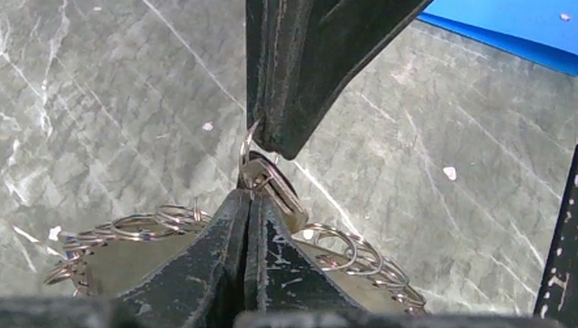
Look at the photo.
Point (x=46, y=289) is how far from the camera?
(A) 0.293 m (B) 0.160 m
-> A
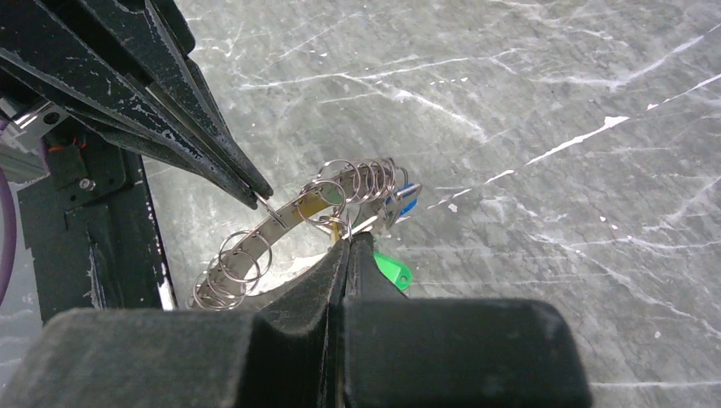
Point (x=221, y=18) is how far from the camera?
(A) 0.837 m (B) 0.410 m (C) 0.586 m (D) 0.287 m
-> B
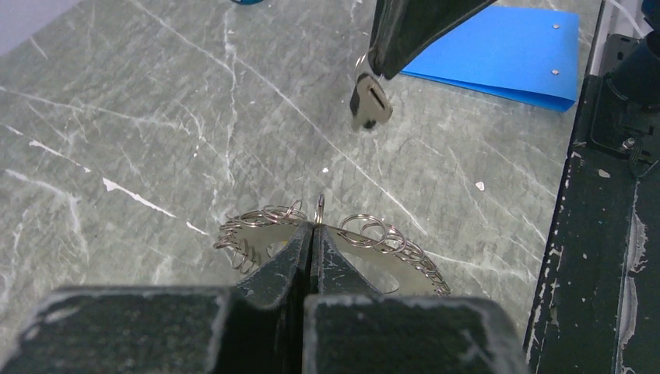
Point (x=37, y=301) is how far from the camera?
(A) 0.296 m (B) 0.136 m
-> A
